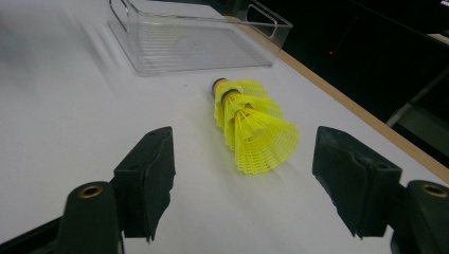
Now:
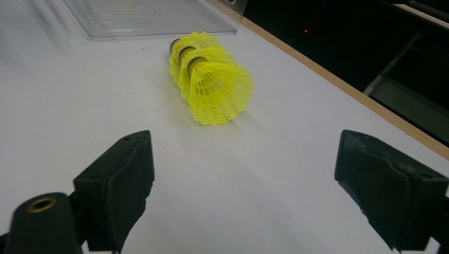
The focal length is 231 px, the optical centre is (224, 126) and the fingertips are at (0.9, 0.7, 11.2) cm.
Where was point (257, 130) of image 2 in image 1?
[298, 181]
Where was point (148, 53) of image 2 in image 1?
[190, 90]
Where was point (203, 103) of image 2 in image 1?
[246, 149]
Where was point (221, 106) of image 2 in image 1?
[263, 153]
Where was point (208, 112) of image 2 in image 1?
[249, 160]
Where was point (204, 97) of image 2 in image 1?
[247, 143]
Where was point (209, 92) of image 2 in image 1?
[251, 138]
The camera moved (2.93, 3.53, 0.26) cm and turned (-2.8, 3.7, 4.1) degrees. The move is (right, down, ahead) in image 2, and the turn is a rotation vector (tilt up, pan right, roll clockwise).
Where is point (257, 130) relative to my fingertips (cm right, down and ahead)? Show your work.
In image 1: (298, 181)
Lens distortion: small
Corrected for the turn = (298, 181) rotated by (2.8, -3.7, -4.1) degrees = (284, 164)
Disparity in y = 164 − 130 = 34 px
Pixels from centre = 164 − 126 = 38 px
Depth = (focal length × move down − pixels from centre × move ahead) ÷ disparity = (231 × 3.53 − 38 × 0.26) ÷ 34 = (815.43 − 9.88) ÷ 34 = 805.55 ÷ 34 = 23.7 cm
Right of the camera = (x − centre x) × depth ÷ focal length = (257 − 224) × 23.7 ÷ 231 = 3.4 cm
Down from the camera = (y − centre y) × depth ÷ focal length = (130 − 126) × 23.7 ÷ 231 = 0.4 cm
Offset = (right, down, depth) − fingertips = (3.4, 0.4, 23.7) − (0.9, 0.7, 11.2) = (2.5, -0.3, 12.5) cm
Between the fingers? no
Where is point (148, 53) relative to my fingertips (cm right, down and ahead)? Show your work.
In image 1: (190, 90)
Lens distortion: small
Corrected for the turn = (190, 90) rotated by (2.8, -3.7, -4.1) degrees = (171, 81)
Disparity in y = 81 − 53 = 28 px
Pixels from centre = 81 − 126 = -45 px
Depth = (focal length × move down − pixels from centre × move ahead) ÷ disparity = (231 × 3.53 − (-45) × 0.26) ÷ 28 = (815.43 − (-11.7)) ÷ 28 = 827.13 ÷ 28 = 29.5 cm
Right of the camera ≈ -9.7 cm
Down from the camera ≈ -9.5 cm
Offset = (right, down, depth) − fingertips = (-9.7, -9.5, 29.5) − (0.9, 0.7, 11.2) = (-10.6, -10.2, 18.3) cm
Between the fingers? no
